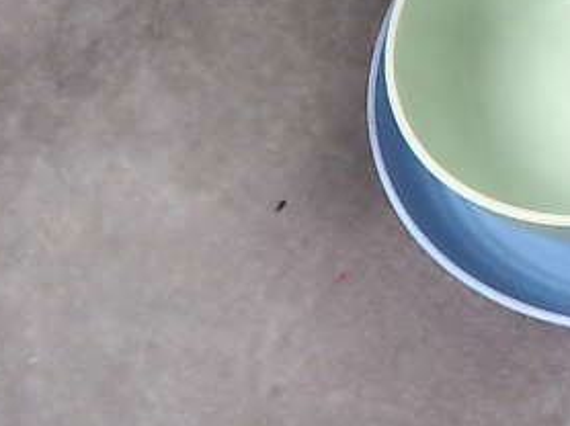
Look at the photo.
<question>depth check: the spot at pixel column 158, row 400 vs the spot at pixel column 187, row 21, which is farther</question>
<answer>the spot at pixel column 187, row 21</answer>
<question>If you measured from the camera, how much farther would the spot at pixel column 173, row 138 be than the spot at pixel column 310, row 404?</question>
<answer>~0.083m</answer>
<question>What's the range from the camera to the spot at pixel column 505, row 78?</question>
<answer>~0.328m</answer>
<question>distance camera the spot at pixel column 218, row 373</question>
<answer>~0.337m</answer>
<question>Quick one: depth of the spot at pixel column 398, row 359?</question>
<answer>~0.309m</answer>
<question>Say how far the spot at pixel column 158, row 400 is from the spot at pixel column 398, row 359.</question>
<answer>~0.093m</answer>
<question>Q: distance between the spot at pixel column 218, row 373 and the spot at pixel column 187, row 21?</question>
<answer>~0.167m</answer>
